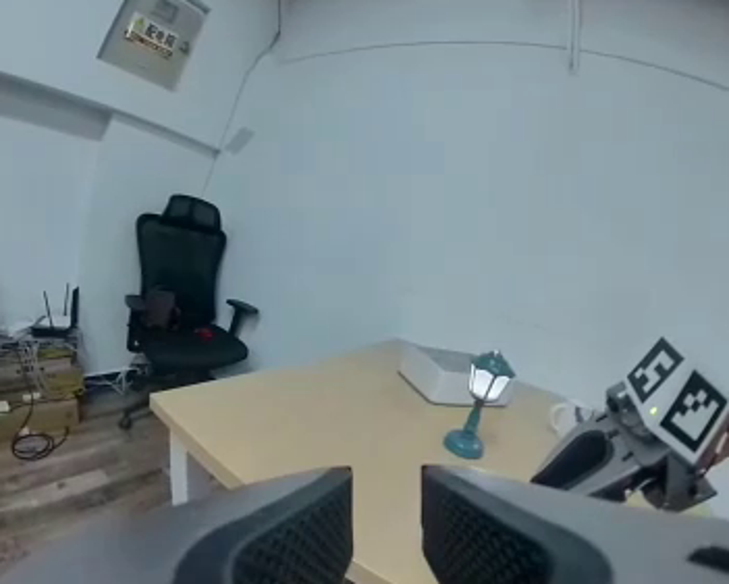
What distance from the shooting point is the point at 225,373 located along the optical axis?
5.963ft

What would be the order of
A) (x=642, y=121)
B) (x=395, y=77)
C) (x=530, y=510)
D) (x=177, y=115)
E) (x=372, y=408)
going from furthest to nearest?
(x=177, y=115) > (x=395, y=77) > (x=642, y=121) > (x=372, y=408) > (x=530, y=510)

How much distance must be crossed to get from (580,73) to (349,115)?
1.047 meters

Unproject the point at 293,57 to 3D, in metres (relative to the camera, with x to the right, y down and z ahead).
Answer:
(-0.441, -1.440, 1.661)

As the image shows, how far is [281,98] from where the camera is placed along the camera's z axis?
5.508ft

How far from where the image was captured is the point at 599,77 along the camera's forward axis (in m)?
0.919

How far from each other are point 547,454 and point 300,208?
1451mm

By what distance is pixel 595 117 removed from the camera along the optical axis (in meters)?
0.935

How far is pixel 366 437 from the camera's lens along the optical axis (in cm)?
48.8

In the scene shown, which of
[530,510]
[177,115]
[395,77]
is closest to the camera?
[530,510]

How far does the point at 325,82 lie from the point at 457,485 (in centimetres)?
189.8

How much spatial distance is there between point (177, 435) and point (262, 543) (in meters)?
0.440

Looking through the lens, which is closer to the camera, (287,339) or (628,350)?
(628,350)

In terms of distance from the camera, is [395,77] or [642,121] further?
[395,77]

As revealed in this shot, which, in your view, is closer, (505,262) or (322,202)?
(505,262)

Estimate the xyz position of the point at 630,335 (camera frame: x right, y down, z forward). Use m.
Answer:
(0.916, 0.143, 0.871)

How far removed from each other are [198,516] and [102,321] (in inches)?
77.29

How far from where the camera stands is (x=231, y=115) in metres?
1.756

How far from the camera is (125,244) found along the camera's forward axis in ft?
4.856

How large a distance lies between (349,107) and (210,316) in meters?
1.403

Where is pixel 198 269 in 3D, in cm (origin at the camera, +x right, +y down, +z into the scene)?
(-94.8, -13.6, 168.2)

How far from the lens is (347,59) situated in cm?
147.1

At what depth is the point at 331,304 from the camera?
1450 millimetres
